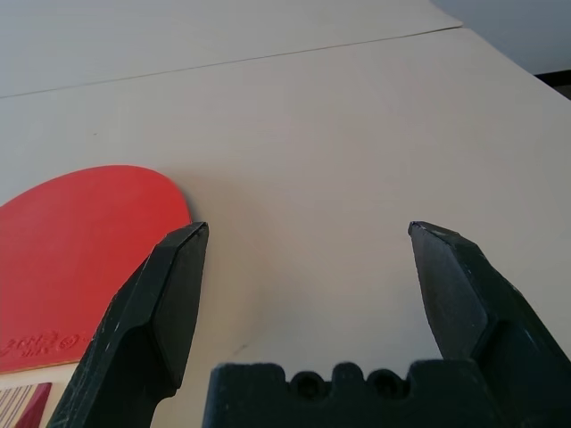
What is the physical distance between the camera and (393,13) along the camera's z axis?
460 mm

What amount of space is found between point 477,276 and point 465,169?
0.18 meters

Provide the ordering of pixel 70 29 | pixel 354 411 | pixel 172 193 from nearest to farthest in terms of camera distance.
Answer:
pixel 354 411, pixel 172 193, pixel 70 29

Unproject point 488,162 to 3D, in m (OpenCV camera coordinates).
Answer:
(0.148, -0.036, 0.245)

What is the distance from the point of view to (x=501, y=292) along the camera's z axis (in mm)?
81

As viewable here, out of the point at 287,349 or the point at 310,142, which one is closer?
the point at 287,349

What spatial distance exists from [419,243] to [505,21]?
1.73 metres

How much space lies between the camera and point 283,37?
1.426 feet

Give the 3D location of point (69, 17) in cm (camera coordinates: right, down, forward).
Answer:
(-34.7, -32.5, 57.2)

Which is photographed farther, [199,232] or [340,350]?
[340,350]

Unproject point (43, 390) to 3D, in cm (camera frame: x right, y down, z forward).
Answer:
(-11.0, 8.3, 16.1)

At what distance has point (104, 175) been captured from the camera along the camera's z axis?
25.3 cm

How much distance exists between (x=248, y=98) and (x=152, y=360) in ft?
0.96

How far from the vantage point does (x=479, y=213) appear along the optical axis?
21.5 centimetres

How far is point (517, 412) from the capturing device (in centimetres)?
7.2

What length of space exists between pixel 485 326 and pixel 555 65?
2.10m

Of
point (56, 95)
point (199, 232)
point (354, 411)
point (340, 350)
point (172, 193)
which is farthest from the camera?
point (56, 95)

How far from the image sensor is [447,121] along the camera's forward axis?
0.28 metres

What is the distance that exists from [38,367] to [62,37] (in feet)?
1.70

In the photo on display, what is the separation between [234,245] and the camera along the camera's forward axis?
21.5 cm

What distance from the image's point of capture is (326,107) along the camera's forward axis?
0.31m

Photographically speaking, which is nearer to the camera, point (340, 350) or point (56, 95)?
point (340, 350)

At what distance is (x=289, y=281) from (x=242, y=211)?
63 mm
